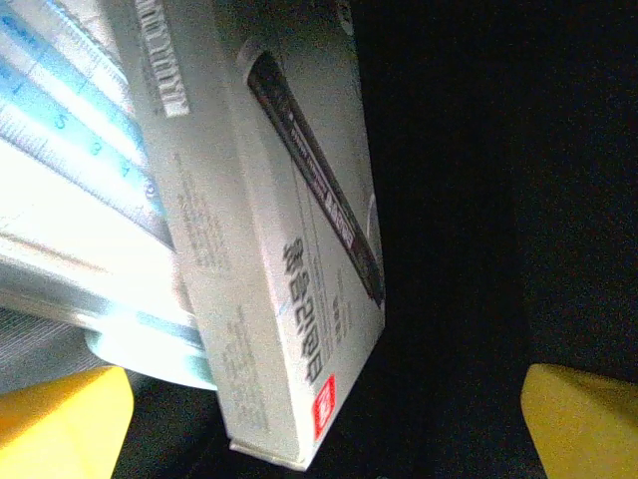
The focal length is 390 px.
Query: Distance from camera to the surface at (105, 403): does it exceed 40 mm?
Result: yes
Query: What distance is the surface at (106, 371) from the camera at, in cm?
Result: Around 8.6 cm.
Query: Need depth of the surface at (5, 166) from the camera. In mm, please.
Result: Close to 97 mm.
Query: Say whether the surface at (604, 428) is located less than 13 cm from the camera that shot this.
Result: yes
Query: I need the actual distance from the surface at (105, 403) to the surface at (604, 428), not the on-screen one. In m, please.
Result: Close to 0.098 m.
